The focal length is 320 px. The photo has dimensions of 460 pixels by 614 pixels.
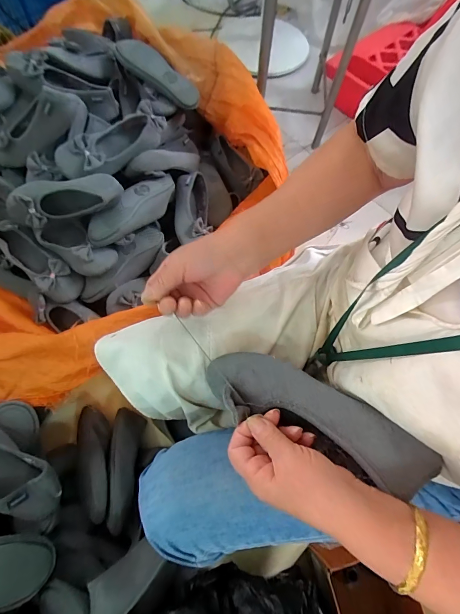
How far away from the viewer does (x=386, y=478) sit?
0.284 m

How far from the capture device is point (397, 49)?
118.1 cm

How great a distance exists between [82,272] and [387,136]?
643mm

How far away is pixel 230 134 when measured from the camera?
2.914ft

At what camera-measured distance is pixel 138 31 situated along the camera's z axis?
97.5cm

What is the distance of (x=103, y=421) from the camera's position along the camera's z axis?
715 mm

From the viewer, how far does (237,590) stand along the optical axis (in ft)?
1.630

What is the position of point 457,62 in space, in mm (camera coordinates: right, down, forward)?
(131, -140, 186)

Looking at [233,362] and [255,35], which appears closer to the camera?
[233,362]

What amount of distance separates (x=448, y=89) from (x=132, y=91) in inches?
37.20

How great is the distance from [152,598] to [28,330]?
1.957 ft

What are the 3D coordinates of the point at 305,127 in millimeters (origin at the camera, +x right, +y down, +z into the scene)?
(268, -638, 1152)

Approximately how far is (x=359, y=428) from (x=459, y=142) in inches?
9.51

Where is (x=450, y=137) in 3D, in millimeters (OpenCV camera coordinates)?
(133, -102, 195)

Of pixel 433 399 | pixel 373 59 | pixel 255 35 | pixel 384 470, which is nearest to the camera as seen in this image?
pixel 433 399

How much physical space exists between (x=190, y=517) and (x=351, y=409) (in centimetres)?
19.3

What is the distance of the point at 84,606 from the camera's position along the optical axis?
0.511m

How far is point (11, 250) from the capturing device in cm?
75.5

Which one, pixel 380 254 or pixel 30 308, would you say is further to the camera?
pixel 30 308

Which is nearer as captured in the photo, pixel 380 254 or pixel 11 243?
pixel 380 254

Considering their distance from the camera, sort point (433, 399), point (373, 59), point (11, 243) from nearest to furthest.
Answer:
point (433, 399) < point (11, 243) < point (373, 59)

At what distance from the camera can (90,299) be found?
0.768m

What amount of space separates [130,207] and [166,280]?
0.443 metres
